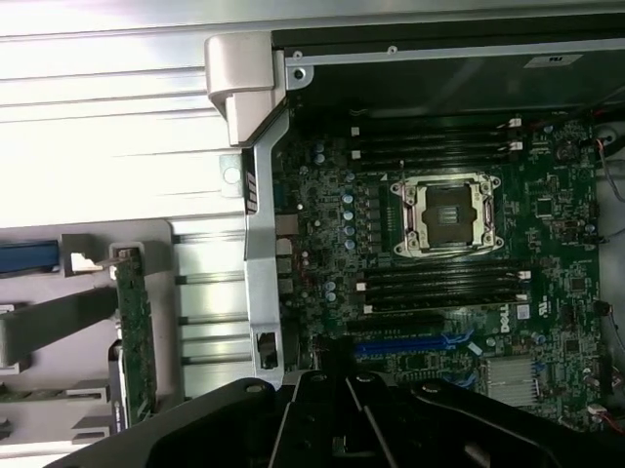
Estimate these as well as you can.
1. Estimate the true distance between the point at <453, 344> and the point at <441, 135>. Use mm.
193 millimeters.
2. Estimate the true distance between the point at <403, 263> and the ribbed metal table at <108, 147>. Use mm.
300 millimeters.
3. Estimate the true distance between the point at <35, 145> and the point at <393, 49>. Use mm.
351 millimeters.
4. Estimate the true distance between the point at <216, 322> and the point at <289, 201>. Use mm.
137 millimeters.
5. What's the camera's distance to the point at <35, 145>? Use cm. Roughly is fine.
37 centimeters.
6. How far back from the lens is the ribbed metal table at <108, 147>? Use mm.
366 millimeters.
